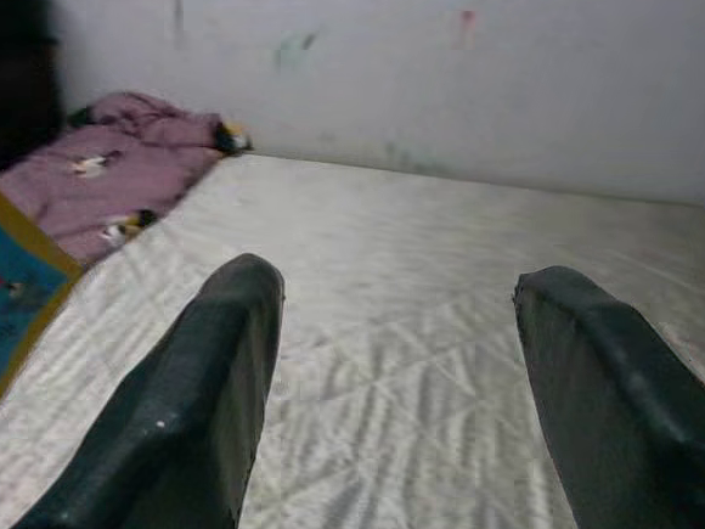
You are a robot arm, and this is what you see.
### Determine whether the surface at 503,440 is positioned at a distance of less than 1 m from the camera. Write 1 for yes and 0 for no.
1

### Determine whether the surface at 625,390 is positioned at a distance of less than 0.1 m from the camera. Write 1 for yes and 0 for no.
1

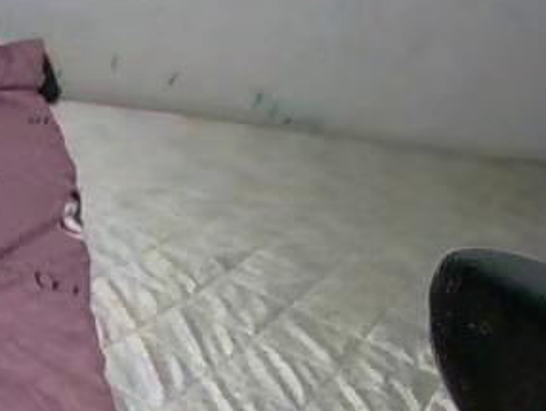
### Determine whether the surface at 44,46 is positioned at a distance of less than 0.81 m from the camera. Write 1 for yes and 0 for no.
0

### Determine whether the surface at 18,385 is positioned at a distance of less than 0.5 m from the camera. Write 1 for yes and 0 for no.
0

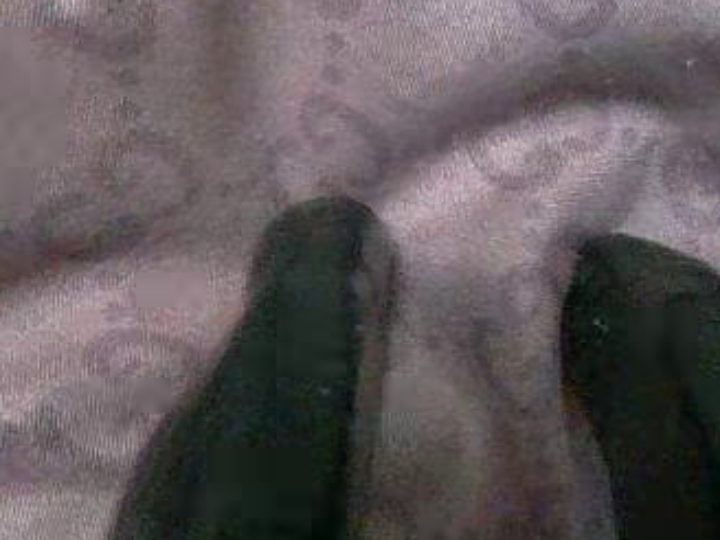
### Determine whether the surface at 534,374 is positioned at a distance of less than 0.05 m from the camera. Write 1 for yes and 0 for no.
0

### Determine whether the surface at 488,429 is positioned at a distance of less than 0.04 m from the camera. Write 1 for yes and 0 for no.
0

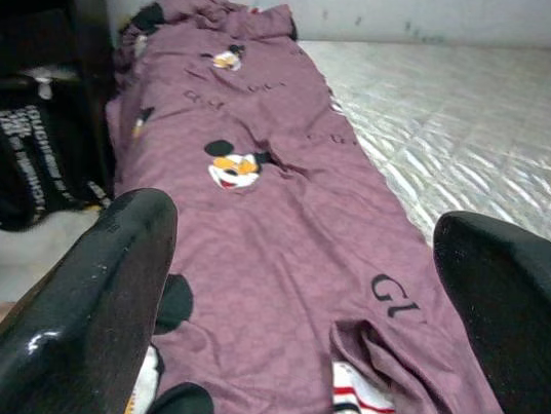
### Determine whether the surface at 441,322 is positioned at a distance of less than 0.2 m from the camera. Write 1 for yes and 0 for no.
0

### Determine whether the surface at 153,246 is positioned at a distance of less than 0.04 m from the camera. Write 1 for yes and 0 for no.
0

